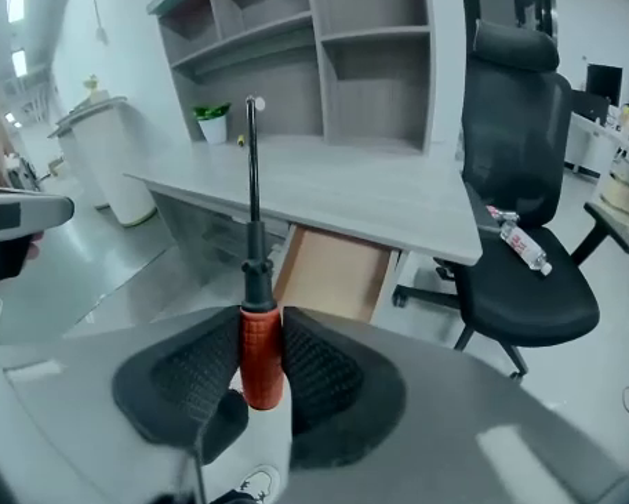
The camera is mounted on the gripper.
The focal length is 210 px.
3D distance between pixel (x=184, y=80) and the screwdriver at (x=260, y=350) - 97.2 cm.
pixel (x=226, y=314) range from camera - 10.0 cm.
